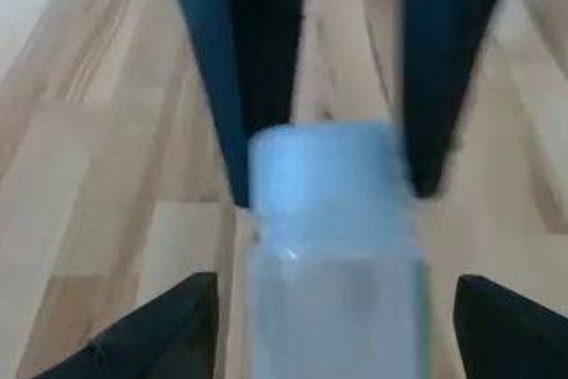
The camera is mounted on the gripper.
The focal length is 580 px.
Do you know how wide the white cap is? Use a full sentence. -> To grasp the white cap, the gripper must open about 0.015 meters.
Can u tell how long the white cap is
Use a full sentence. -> The object referred to as the white cap is roughly 0.028 meters long.
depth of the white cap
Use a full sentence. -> From the viewpoint of this photo, the white cap is 0.102 meters away.
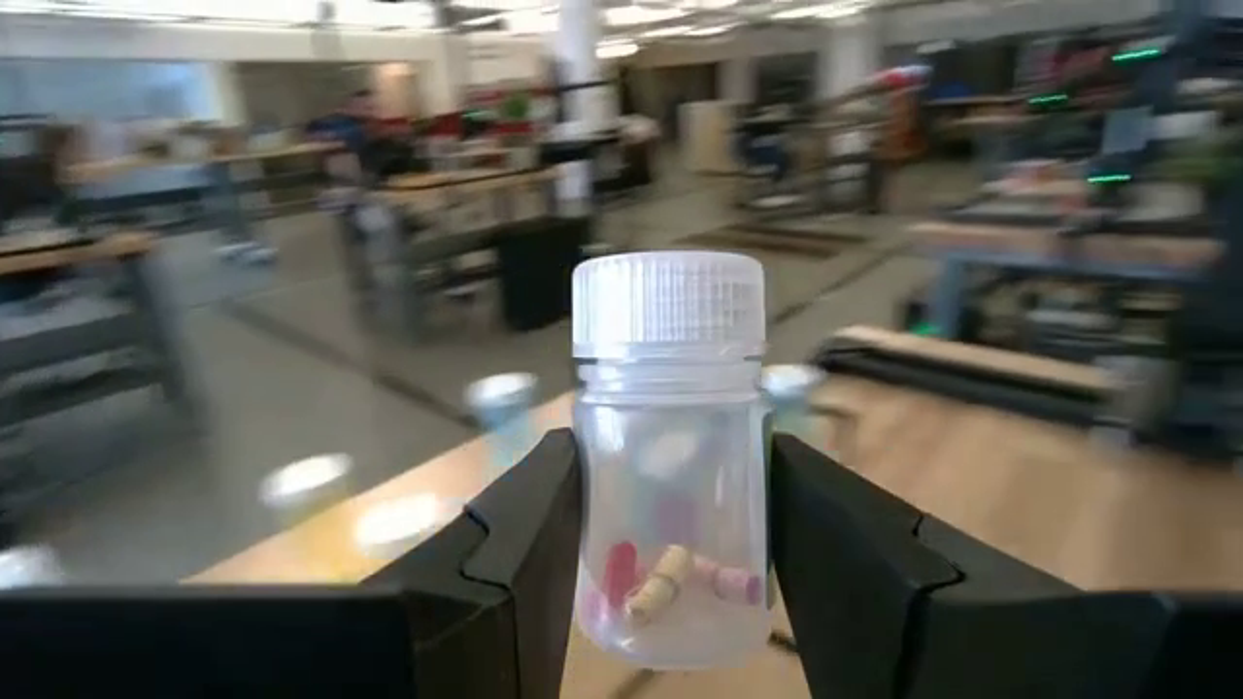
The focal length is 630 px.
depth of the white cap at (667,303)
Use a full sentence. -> From the viewpoint of this photo, the white cap at (667,303) is 0.096 meters away.
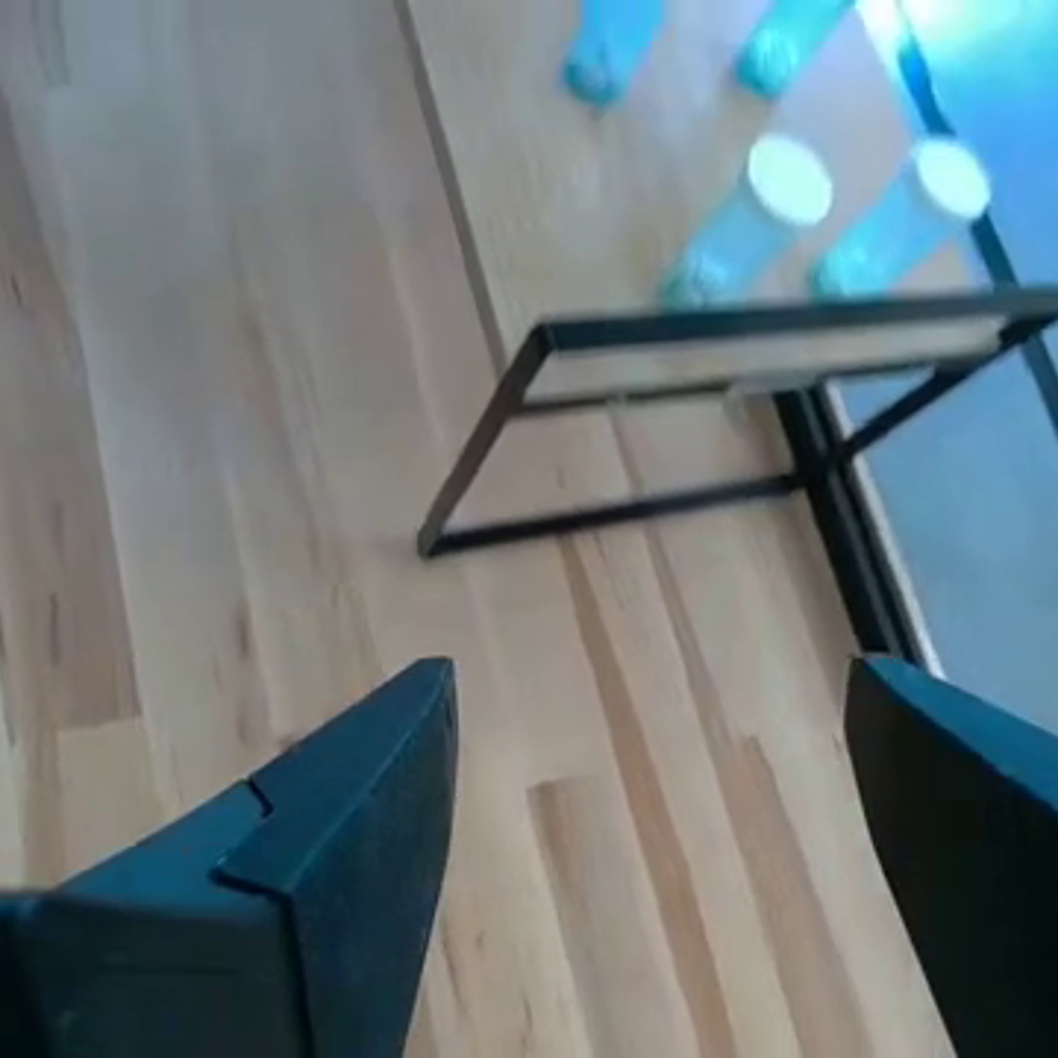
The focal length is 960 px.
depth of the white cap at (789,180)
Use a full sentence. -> From the viewpoint of this photo, the white cap at (789,180) is 0.257 meters away.
